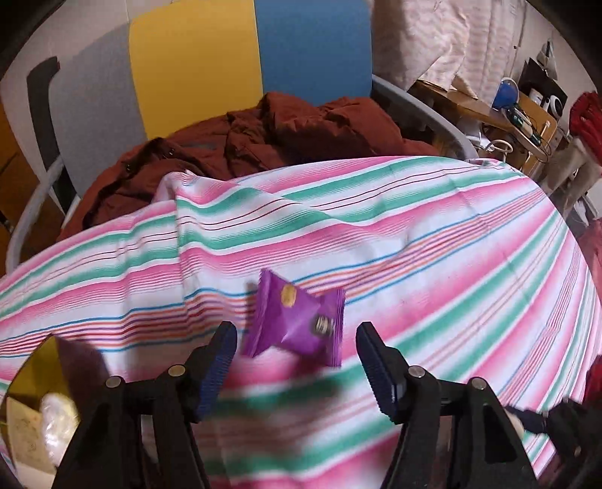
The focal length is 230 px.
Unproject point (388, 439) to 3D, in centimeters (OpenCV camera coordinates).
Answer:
(6.5, 12.4, 11.7)

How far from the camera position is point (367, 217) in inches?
8.49

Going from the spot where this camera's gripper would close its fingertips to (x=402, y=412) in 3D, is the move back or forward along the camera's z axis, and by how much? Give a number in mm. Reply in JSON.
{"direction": "back", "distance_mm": 71}

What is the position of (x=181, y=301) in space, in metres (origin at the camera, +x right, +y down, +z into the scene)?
(-0.089, 0.030, 0.164)

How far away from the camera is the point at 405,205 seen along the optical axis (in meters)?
0.22

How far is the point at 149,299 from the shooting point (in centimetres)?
16.3

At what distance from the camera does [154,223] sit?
207 millimetres

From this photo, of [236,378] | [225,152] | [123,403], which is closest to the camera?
[123,403]

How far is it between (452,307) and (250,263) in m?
0.18

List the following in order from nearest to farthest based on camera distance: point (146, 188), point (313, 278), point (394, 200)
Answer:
point (313, 278)
point (394, 200)
point (146, 188)

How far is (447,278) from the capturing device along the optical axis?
0.605 ft

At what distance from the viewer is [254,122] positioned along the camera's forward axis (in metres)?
0.46

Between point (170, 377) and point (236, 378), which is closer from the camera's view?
point (170, 377)

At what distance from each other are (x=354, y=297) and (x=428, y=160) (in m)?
0.23

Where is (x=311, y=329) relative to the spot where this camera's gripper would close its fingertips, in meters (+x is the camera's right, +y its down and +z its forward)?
(0.010, 0.005, 0.004)

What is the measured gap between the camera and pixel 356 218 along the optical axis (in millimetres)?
214

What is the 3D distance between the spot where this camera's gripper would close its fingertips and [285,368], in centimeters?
4.0

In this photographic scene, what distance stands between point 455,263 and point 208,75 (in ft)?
2.35

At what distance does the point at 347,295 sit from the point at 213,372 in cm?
12.2

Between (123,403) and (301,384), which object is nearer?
(123,403)

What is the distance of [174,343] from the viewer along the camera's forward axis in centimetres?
14.6

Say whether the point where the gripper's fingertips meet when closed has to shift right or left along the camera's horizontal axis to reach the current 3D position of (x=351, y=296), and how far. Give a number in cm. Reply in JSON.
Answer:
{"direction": "right", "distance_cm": 4.3}

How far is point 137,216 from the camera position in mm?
225

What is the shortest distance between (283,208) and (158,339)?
153 millimetres

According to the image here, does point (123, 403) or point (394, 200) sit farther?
point (394, 200)

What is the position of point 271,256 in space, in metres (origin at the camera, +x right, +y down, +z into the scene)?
(-0.020, -0.005, 0.190)

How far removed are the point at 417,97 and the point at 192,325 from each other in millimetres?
939
